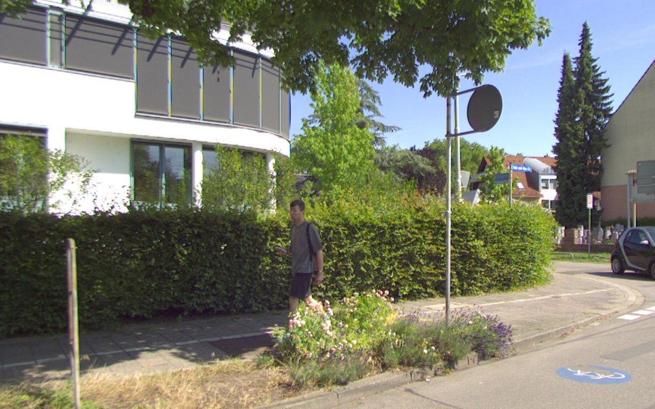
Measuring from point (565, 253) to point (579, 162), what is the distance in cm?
2176

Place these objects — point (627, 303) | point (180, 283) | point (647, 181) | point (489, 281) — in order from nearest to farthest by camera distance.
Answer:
1. point (180, 283)
2. point (627, 303)
3. point (489, 281)
4. point (647, 181)

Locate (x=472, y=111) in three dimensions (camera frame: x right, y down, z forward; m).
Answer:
(1.96, -1.20, 6.94)

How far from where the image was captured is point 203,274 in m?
8.09

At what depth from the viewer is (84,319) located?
24.3ft

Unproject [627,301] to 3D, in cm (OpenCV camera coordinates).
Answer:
(609, 189, 1013)

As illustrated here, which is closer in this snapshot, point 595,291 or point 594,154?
point 595,291

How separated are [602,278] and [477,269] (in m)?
6.25

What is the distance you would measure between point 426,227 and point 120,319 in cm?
585

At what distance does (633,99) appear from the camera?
1694 inches

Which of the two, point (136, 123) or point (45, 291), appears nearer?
point (45, 291)

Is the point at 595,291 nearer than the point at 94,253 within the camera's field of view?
No

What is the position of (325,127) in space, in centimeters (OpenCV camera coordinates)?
(-5, -315, 2236)

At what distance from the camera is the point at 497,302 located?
9.90 metres

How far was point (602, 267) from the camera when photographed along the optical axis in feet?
60.2

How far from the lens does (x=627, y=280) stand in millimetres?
14057

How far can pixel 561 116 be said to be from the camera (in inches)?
1856

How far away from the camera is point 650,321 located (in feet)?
26.0

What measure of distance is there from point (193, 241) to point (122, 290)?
1.20 meters

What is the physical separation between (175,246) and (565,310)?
6714mm

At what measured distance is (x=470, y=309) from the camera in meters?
9.00

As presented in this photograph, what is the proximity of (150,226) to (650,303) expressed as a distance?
30.6 feet

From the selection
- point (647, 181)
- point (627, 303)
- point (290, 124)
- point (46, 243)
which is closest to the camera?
point (46, 243)
